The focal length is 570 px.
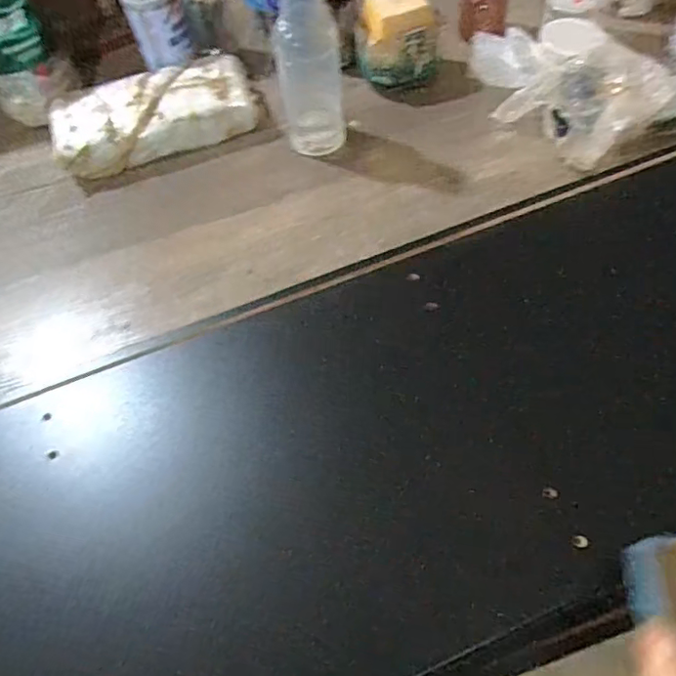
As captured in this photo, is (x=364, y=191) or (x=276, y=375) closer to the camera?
(x=276, y=375)

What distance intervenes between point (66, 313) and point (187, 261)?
130 mm

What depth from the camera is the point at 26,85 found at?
74.4cm

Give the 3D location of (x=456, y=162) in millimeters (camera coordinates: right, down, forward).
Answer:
(135, -200, 652)

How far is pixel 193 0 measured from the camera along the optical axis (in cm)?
70.6

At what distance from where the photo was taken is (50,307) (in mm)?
584

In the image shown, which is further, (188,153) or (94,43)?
(94,43)

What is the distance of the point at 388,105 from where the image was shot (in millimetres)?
717

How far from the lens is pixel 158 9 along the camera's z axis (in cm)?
68.4

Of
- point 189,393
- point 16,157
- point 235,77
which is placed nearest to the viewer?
point 189,393

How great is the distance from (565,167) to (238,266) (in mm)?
368

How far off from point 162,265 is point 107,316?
7.9cm

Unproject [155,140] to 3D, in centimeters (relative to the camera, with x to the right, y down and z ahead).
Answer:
(-21.6, -23.5, 68.0)

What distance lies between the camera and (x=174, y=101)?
0.678 metres

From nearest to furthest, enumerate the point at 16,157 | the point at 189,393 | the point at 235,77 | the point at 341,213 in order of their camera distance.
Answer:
the point at 189,393, the point at 341,213, the point at 235,77, the point at 16,157

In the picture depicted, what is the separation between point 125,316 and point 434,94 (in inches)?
17.99

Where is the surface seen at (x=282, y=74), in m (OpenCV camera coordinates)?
(-0.059, -0.284, 0.617)

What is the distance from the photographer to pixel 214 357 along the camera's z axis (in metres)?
0.470

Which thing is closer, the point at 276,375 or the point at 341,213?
the point at 276,375

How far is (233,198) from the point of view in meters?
0.655

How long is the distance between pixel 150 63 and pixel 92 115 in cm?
12.1

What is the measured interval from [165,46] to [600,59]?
20.23 inches

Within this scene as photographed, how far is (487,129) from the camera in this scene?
2.222 feet
